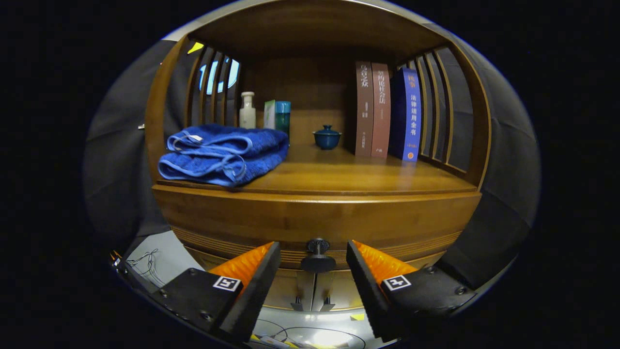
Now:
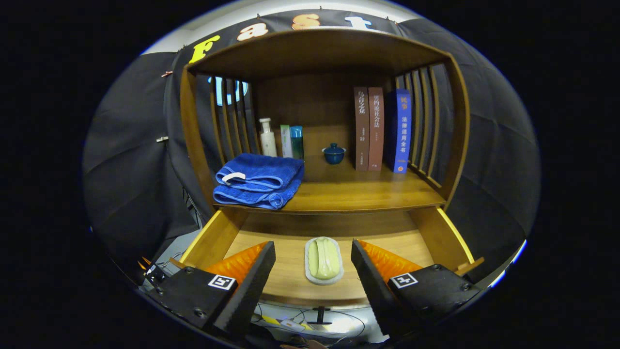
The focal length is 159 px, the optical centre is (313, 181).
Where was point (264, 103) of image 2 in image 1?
[251, 80]
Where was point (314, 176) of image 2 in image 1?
[300, 159]
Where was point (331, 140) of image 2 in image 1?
[324, 123]
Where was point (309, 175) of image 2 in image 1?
[295, 158]
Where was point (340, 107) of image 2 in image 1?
[336, 90]
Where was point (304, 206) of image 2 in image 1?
[281, 184]
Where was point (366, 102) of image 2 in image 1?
[370, 76]
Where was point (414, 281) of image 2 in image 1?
on the gripper
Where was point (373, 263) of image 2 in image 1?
on the gripper
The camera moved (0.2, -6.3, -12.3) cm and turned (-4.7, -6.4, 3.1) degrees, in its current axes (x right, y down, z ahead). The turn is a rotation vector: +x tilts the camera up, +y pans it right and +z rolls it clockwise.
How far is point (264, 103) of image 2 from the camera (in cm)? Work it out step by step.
Same point in image 1: (251, 80)
Lens distortion: too large to triangulate
Depth ~ 52.0 cm
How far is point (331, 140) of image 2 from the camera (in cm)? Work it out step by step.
Same point in image 1: (324, 123)
Lens distortion: too large to triangulate
Depth ~ 56.7 cm
